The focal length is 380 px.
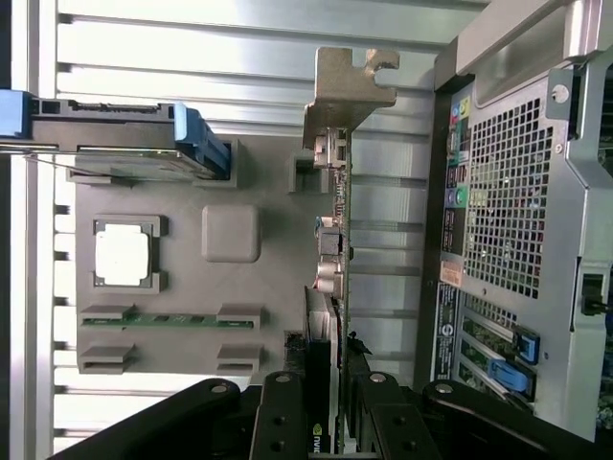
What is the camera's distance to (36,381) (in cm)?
33.0

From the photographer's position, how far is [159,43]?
1.046ft

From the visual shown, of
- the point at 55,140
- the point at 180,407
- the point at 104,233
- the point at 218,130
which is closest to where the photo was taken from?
the point at 180,407

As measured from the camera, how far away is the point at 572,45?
0.582 feet

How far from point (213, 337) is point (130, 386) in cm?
8.9

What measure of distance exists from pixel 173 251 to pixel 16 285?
5.51 inches

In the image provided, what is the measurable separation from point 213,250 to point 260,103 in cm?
18.6

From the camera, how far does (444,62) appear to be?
0.298 meters

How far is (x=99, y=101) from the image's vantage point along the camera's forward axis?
1.049ft

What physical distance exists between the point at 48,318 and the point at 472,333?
355mm

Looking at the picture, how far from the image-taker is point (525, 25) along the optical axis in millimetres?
201

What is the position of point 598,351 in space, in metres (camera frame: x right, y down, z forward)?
(0.138, 0.055, 0.176)

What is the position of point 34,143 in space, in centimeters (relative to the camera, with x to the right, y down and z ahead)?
(-12.3, -4.2, 17.0)

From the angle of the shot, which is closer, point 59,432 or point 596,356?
point 596,356

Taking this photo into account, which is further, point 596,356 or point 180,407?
point 596,356

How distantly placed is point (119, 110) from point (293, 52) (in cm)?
19.8

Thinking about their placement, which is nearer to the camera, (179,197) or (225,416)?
(225,416)

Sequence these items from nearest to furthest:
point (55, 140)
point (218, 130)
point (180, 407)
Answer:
point (180, 407)
point (55, 140)
point (218, 130)

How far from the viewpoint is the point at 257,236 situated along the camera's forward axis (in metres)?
0.188

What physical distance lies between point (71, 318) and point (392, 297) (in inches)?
11.24

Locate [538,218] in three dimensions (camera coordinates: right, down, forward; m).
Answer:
(0.126, -0.008, 0.202)

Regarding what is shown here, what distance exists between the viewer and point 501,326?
0.236 m

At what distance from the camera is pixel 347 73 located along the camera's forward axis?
10.7 centimetres
